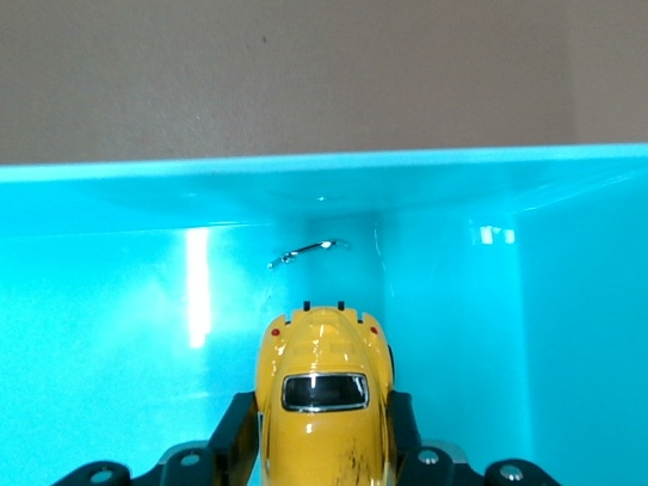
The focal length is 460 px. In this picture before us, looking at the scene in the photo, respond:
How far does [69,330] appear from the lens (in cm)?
21.2

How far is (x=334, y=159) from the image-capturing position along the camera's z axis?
132 millimetres

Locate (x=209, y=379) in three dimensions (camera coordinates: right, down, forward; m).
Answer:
(-0.053, 0.063, 0.216)

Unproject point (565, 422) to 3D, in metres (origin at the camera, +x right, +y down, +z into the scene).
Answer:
(0.116, 0.086, 0.214)

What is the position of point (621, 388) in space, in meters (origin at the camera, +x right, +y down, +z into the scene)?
(0.125, 0.061, 0.186)

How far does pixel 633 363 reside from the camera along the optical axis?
0.601 feet

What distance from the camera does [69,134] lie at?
209 millimetres

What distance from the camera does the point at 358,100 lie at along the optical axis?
0.219 m

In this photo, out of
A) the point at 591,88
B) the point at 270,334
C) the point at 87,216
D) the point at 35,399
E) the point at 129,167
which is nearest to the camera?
the point at 129,167

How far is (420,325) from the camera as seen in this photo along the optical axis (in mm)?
223

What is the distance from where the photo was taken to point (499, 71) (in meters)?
0.227

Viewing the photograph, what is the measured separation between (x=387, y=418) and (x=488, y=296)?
0.109 meters

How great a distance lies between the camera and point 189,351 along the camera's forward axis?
21.6 cm

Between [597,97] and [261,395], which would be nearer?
[261,395]

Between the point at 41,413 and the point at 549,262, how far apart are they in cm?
24.0

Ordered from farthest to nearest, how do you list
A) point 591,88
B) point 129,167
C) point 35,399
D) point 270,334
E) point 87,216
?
point 591,88
point 35,399
point 87,216
point 270,334
point 129,167

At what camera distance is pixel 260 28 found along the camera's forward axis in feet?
0.715

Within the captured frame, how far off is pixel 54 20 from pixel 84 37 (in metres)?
0.014

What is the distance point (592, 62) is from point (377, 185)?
157 millimetres

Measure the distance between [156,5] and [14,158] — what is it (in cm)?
9.2

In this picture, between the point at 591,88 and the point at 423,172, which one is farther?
the point at 591,88

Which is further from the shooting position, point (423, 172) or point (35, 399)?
point (35, 399)

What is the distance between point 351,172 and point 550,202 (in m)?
0.117
